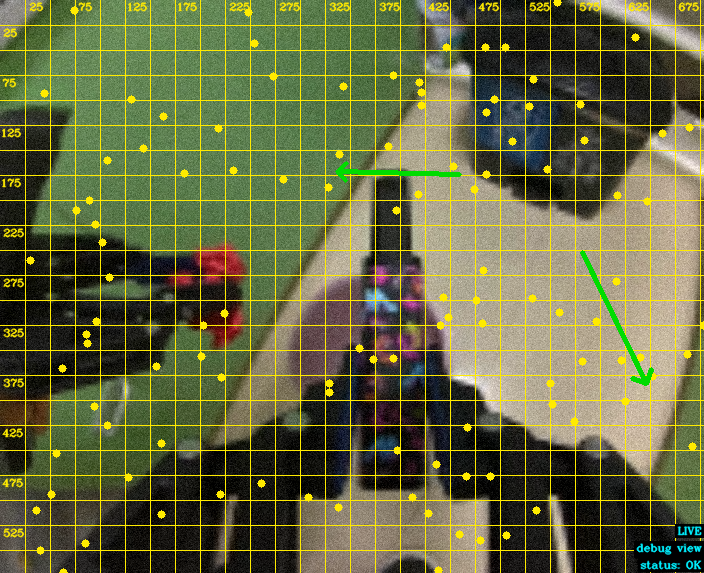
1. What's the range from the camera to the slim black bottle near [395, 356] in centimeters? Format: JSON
{"answer_cm": 11.2}
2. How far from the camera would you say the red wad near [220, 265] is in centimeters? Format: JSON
{"answer_cm": 20.3}
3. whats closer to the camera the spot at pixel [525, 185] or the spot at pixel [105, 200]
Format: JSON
{"answer": "spot at pixel [105, 200]"}
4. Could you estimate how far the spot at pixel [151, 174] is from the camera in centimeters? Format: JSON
{"answer_cm": 36.0}
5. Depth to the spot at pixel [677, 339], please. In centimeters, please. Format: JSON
{"answer_cm": 54.2}
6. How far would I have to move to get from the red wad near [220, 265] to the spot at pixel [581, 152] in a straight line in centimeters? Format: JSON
{"answer_cm": 65.5}
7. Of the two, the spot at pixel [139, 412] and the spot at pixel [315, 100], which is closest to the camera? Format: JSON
{"answer": "spot at pixel [139, 412]"}
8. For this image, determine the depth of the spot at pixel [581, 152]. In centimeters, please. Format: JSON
{"answer_cm": 52.9}
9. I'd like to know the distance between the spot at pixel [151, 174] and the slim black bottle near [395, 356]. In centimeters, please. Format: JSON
{"answer_cm": 39.0}
